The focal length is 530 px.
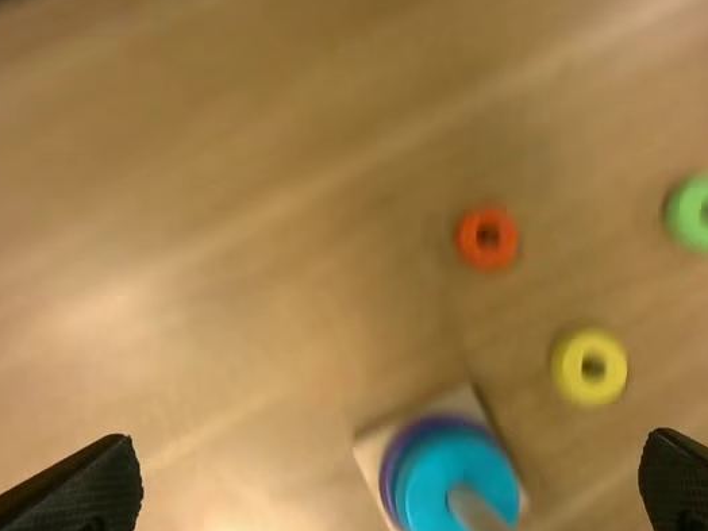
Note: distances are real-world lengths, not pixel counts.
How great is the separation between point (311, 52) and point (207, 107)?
0.283 feet

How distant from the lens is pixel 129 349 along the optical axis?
354 millimetres

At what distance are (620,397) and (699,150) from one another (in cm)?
19.6

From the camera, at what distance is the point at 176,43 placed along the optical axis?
39.3cm

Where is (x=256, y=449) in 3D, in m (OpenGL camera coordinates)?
(-0.063, -0.119, -0.342)

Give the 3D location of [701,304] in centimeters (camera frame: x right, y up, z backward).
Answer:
(24.7, -2.8, -36.0)

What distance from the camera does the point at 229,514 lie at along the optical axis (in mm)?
335

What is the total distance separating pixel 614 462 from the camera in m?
0.340

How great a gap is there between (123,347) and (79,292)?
0.049 metres

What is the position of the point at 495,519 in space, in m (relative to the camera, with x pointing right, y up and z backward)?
(0.059, -0.107, -0.216)

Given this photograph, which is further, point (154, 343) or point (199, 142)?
point (199, 142)

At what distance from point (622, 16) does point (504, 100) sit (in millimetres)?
123

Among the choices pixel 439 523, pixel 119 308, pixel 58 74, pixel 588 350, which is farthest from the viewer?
pixel 58 74

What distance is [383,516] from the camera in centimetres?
33.5

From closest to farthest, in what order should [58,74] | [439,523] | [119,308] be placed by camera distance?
[439,523]
[119,308]
[58,74]

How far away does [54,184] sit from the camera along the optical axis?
1.225ft

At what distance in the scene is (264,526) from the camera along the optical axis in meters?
0.334

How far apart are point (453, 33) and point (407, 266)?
184 mm

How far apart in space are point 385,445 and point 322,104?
239 mm

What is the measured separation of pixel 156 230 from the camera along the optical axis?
0.368 m

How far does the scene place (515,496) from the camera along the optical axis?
10.53 inches

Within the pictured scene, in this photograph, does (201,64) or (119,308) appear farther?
(201,64)

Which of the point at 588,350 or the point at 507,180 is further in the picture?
the point at 507,180
